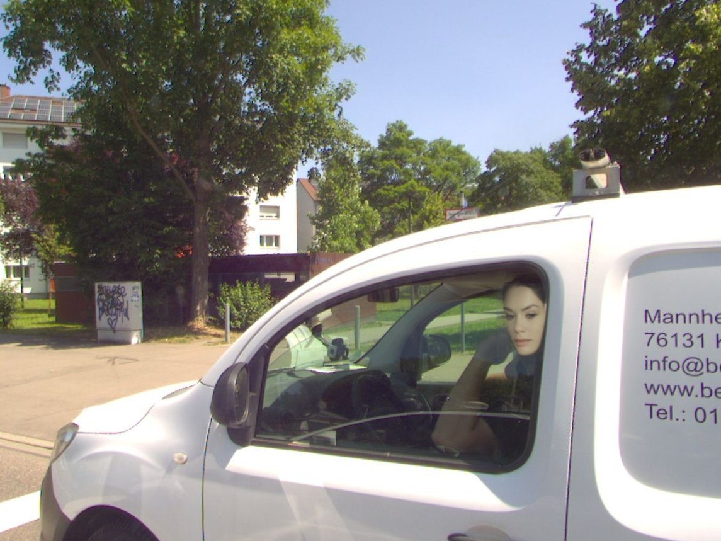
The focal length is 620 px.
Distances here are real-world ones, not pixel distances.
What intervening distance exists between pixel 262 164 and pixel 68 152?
5477 millimetres

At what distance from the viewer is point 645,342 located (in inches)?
62.2

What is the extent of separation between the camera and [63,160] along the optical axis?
612 inches

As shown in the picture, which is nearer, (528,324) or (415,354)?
(528,324)

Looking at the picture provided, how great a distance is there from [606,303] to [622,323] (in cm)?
6

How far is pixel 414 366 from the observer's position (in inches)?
132

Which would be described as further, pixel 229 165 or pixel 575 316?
pixel 229 165

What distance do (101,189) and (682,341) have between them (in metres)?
15.4

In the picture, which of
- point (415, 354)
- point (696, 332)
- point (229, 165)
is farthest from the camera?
point (229, 165)

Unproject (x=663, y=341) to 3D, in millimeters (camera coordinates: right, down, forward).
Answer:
(701, 162, 1575)

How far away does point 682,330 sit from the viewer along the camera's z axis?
1.57 m

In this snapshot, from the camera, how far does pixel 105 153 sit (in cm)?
1664

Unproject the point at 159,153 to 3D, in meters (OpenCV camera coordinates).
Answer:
(-5.06, -2.83, 15.04)

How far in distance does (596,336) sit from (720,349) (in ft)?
0.81

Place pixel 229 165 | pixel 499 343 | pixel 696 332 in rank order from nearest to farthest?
pixel 696 332, pixel 499 343, pixel 229 165

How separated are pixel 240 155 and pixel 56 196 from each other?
17.3ft

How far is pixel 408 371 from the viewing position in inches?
135

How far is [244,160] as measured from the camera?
15600mm

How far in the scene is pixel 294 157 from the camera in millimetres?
16863

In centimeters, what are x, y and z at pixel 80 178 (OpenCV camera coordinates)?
(-711, -226, 1489)

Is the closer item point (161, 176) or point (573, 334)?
point (573, 334)

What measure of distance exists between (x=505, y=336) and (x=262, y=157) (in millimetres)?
14633

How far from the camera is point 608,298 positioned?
1667 millimetres
